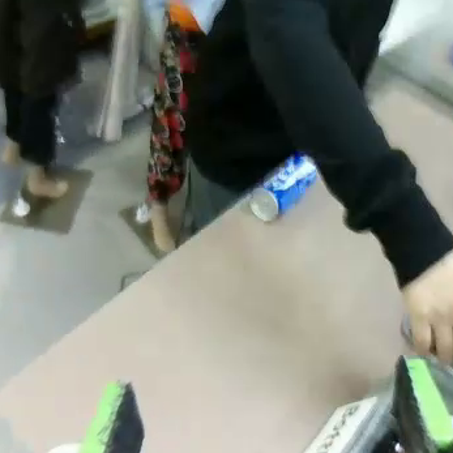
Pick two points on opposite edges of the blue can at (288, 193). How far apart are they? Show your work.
Actual size ≈ 5.7 cm
Endpoints: (272, 175), (297, 203)
Size in the image = √((297 − 272)² + (203 − 175)²) = 38 px
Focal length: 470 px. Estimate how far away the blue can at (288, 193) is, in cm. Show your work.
Distance = focal length × actual size ÷ size in the image = 470 × 5.7 ÷ 38 = 70.5 cm
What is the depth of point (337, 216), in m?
0.767
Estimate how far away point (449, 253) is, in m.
0.426
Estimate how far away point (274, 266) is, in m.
0.660
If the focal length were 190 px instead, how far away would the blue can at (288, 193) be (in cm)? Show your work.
Distance = focal length × actual size ÷ size in the image = 190 × 5.7 ÷ 38 = 28.5 cm
